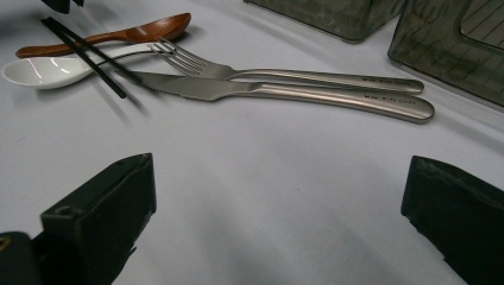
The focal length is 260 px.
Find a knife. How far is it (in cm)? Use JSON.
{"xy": [403, 107], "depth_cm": 15.1}
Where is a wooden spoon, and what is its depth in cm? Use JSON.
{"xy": [169, 26], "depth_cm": 23.2}
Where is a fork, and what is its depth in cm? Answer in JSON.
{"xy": [193, 65], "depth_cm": 20.9}
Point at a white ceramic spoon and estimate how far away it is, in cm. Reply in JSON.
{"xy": [36, 73], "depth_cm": 21.3}
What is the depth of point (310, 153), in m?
0.145
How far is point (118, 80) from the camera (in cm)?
21.7
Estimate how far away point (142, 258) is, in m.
0.121
